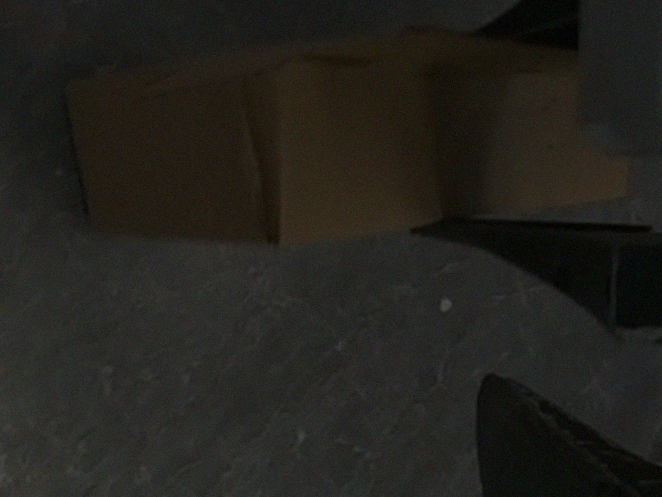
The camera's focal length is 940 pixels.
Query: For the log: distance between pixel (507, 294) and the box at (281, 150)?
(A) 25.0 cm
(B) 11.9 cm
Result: (A) 25.0 cm
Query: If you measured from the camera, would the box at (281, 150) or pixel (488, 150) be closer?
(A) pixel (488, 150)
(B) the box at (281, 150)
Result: (B) the box at (281, 150)
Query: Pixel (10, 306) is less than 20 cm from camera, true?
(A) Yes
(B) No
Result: (B) No
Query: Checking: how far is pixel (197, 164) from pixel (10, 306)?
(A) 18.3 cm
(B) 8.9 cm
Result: (B) 8.9 cm
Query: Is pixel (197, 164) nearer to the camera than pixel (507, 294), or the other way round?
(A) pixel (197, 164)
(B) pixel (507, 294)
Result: (A) pixel (197, 164)
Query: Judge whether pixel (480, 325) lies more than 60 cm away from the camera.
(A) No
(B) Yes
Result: (A) No
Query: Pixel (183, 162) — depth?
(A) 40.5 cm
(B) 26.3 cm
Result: (B) 26.3 cm
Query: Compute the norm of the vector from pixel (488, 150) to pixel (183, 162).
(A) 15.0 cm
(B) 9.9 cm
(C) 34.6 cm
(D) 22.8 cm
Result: (B) 9.9 cm
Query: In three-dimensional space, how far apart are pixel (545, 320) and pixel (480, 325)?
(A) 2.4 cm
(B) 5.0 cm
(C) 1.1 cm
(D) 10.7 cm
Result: (B) 5.0 cm
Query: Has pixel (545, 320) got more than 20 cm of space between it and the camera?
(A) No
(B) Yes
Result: (B) Yes
